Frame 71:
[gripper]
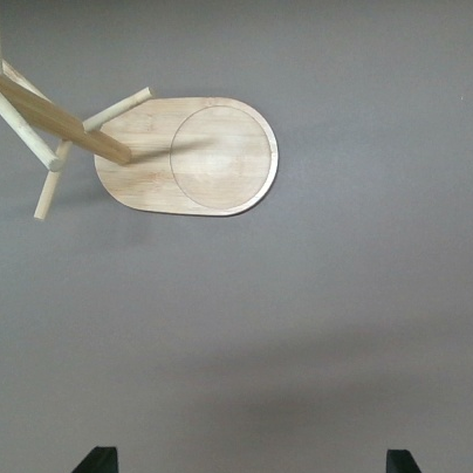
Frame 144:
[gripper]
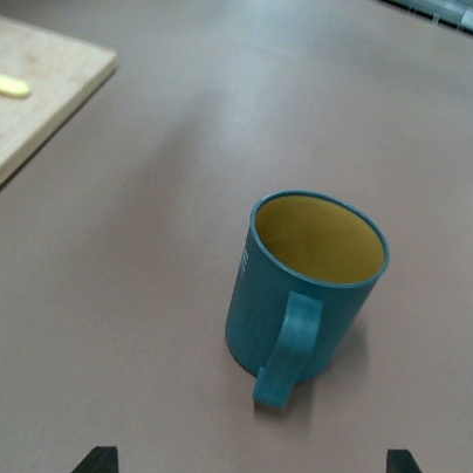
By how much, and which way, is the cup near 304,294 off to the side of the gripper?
Right by 0.021m.

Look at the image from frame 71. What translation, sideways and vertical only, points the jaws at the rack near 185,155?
Left by 0.104m, up by 0.183m.

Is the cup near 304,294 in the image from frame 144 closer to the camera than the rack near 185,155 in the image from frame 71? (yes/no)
Yes.

